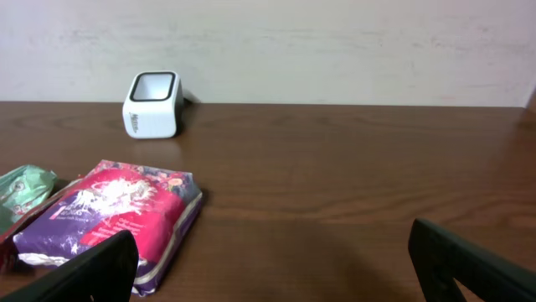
If the hand keeps moving straight where it points, how far until the fingertips are level with the purple-pink pouch in inches? Leave out the unit. 5.7
Can you confirm the green packet lies to the right of the end effector? Return a boolean. false
To grab the purple-pink pouch, do I steer left or right? left
What forward advance puts the fingertips level with the green packet in inches? Leave out the unit. 7.6
